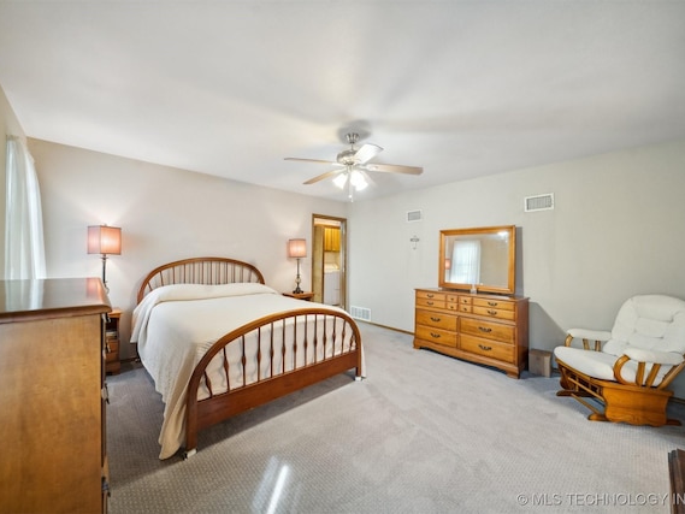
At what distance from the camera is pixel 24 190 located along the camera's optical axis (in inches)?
88.1

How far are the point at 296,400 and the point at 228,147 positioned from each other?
2740 mm

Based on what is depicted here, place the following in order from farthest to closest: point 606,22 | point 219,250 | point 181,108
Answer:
1. point 219,250
2. point 181,108
3. point 606,22

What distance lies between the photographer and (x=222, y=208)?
4343mm

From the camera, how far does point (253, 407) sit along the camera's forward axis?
222 cm

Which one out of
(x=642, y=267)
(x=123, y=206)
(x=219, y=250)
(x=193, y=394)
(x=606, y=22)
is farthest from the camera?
(x=219, y=250)

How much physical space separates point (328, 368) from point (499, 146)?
114 inches

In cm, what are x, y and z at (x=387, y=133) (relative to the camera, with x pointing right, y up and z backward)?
(43, 116, -258)

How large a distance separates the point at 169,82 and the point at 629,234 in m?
4.41

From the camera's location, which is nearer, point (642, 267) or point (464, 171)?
point (642, 267)

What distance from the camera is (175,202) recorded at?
155 inches

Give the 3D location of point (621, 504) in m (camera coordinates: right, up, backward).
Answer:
(1.59, -1.41, -1.51)

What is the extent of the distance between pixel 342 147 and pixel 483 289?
272 cm

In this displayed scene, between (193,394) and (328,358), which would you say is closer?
(193,394)

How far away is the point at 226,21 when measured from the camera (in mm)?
1440

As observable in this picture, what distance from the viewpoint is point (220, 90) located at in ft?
6.69

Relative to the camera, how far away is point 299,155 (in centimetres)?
324

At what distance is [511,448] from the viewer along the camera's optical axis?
1.96m

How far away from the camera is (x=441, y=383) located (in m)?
2.97

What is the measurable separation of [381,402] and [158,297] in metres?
2.69

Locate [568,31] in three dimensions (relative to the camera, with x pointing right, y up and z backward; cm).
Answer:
(120, 119, -141)

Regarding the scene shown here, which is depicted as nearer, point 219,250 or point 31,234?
point 31,234

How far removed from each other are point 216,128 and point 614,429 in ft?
14.1
